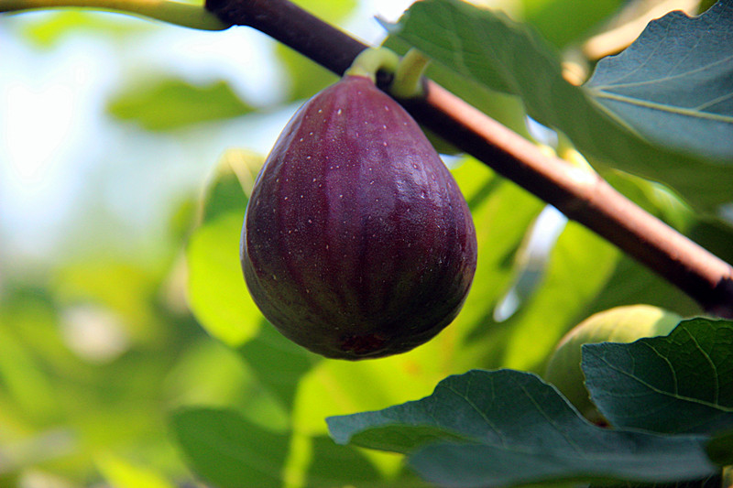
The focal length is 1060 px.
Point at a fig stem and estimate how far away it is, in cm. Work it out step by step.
Position in the image: (373, 63)
Edges: (344, 72), (399, 57)
Size in pixels = sqrt((399 - 344)**2 + (72 - 57)**2) = 57 px
Actual size ~ 1.3 cm
Distance = focal length * actual size / size in pixels = 1060 * 1.3 / 57 = 24.2 cm
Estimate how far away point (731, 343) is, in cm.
21.8
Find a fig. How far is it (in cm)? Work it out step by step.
Position in the image: (356, 229)
Edges: (340, 81), (370, 355)
Size in pixels = sqrt((370 - 340)**2 + (355 - 81)**2) = 276 px
Actual size ~ 5.7 cm
Distance = focal length * actual size / size in pixels = 1060 * 5.7 / 276 = 21.9 cm
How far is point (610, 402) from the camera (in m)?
0.22
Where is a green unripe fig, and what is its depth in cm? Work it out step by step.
Position in the image: (603, 332)
Edges: (553, 384), (658, 307)
Size in pixels = sqrt((658 - 553)**2 + (384 - 307)**2) = 130 px
Actual size ~ 3.2 cm
Distance = focal length * actual size / size in pixels = 1060 * 3.2 / 130 = 26.1 cm
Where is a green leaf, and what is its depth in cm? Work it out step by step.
Position in the image: (516, 439)
Edges: (326, 419), (708, 460)
Size in pixels = sqrt((708 - 326)**2 + (460 - 419)**2) = 384 px
Actual size ~ 7.6 cm
Distance = focal length * actual size / size in pixels = 1060 * 7.6 / 384 = 21.0 cm
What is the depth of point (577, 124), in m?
0.23
